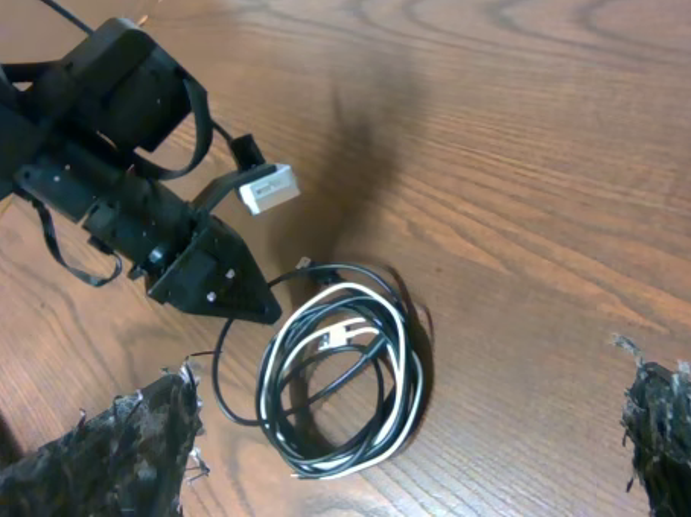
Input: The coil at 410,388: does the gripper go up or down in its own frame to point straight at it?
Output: Down.
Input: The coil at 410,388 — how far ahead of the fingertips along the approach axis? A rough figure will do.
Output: ~0.20 m.
